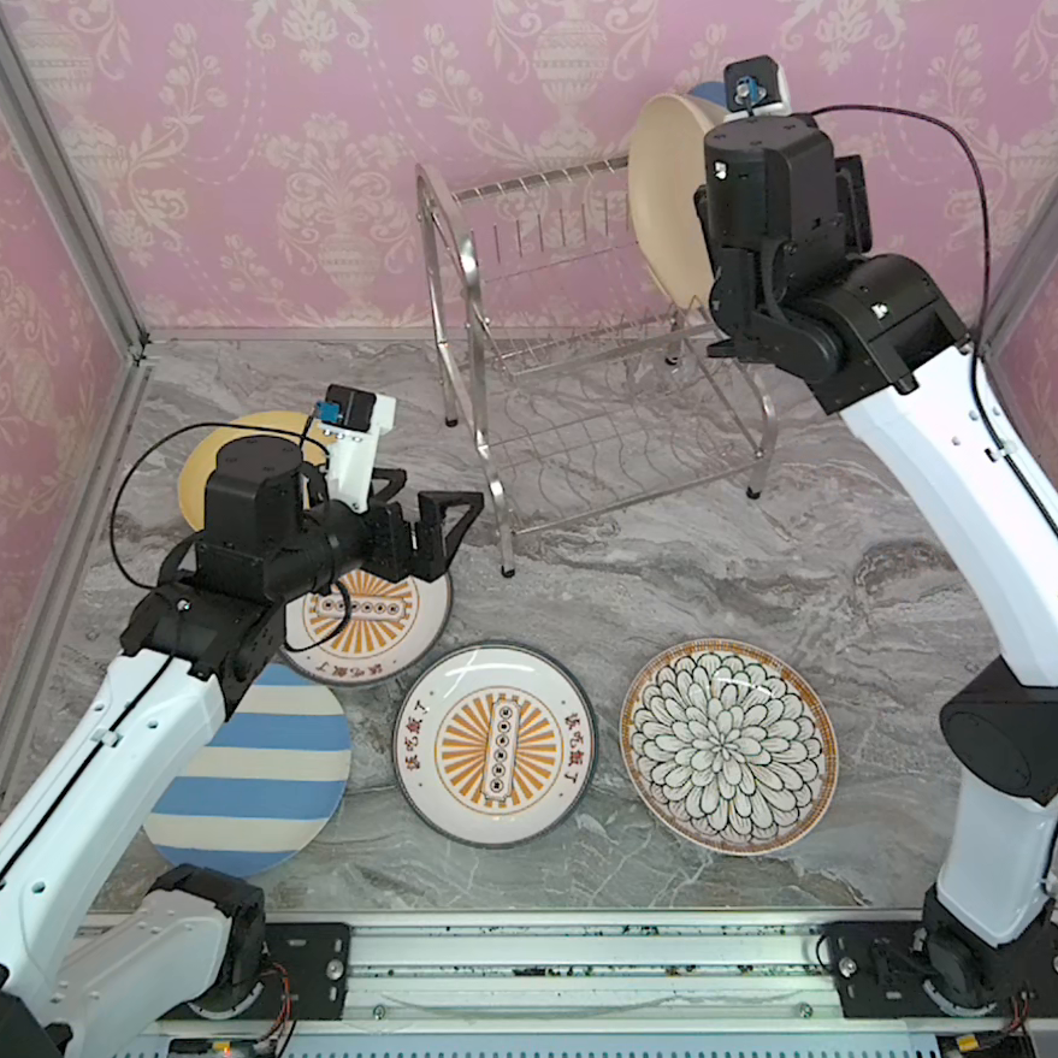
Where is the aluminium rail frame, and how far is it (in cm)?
(418, 1008), 74.3 cm
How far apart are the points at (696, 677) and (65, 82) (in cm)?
93.5
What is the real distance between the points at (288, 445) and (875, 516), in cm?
73.4
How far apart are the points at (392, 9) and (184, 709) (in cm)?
72.3
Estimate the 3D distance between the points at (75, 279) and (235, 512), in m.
0.731
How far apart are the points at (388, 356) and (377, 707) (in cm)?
49.5
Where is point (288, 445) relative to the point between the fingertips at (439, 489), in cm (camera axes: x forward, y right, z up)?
-15.6, -9.2, 4.2
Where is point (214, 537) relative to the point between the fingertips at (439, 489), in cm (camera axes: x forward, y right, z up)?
-18.6, -13.2, -1.7
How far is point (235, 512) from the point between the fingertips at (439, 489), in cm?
23.0
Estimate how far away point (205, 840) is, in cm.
82.6
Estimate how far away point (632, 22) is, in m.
0.932
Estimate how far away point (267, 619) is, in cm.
57.7
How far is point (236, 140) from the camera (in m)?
1.041
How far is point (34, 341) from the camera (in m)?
1.044
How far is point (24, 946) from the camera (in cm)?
41.3
